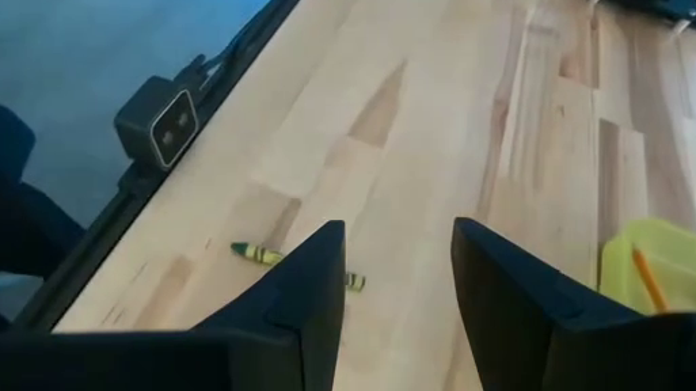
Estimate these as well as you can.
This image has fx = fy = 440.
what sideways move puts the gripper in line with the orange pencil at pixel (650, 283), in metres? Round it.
Right by 0.21 m

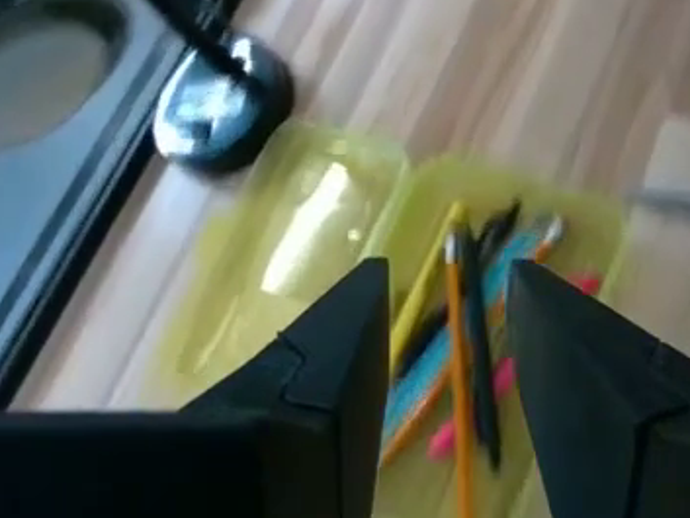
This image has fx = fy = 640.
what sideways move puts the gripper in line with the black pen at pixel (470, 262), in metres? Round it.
Right by 0.03 m

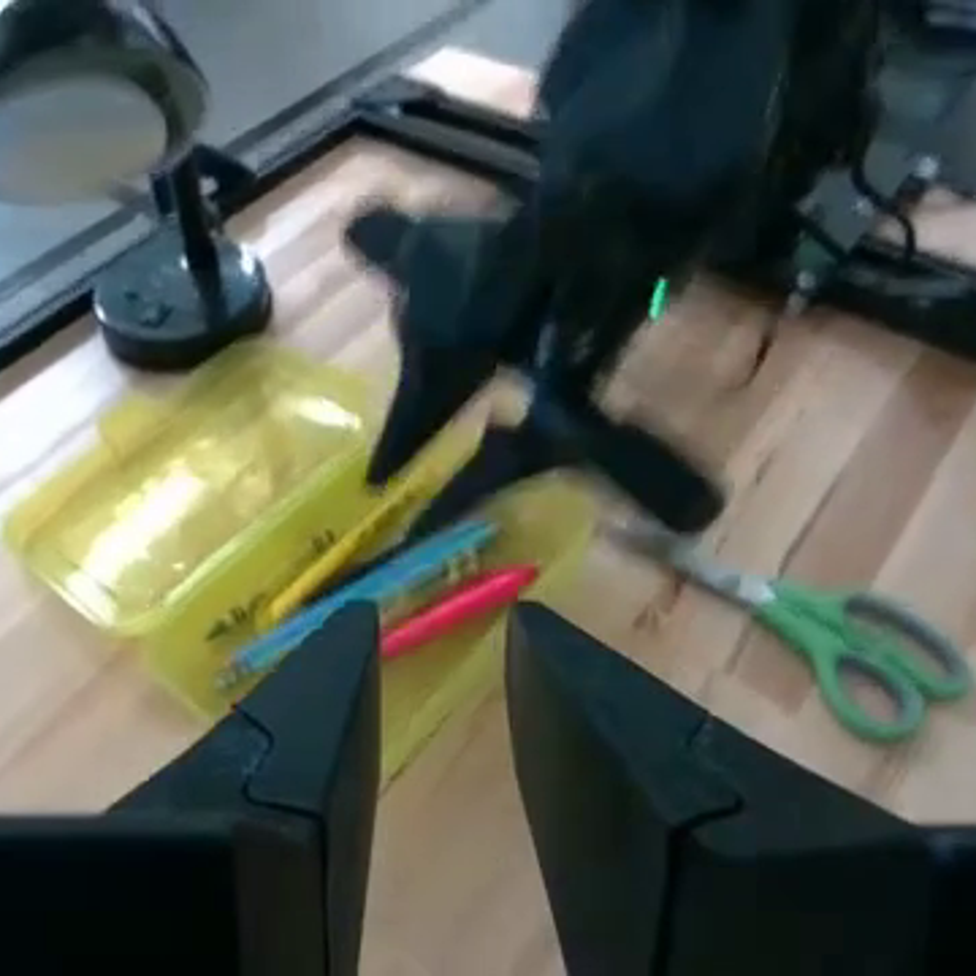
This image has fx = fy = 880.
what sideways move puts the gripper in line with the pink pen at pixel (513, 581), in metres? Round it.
Right by 0.06 m

